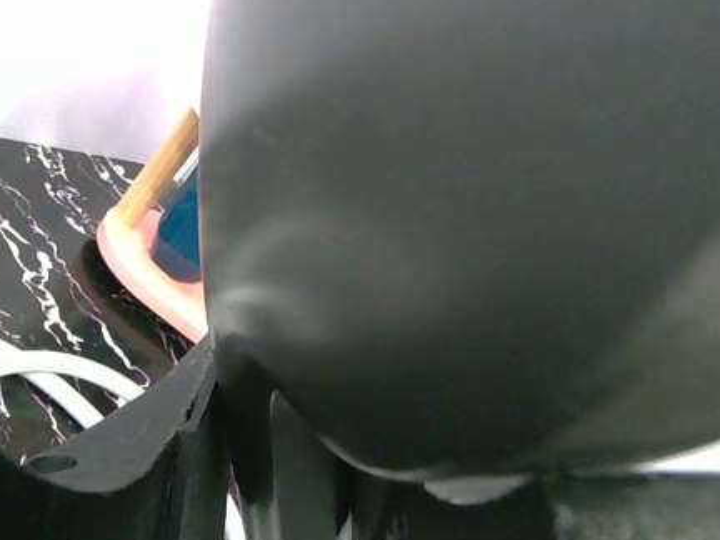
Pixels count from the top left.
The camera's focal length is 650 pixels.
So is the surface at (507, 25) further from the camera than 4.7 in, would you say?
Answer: No.
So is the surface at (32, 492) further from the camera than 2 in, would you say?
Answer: No.
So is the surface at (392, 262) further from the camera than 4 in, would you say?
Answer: No.
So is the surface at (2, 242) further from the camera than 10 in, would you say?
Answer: Yes.
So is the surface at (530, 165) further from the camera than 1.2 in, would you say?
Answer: Yes.
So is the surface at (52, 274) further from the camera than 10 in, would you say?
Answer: Yes.
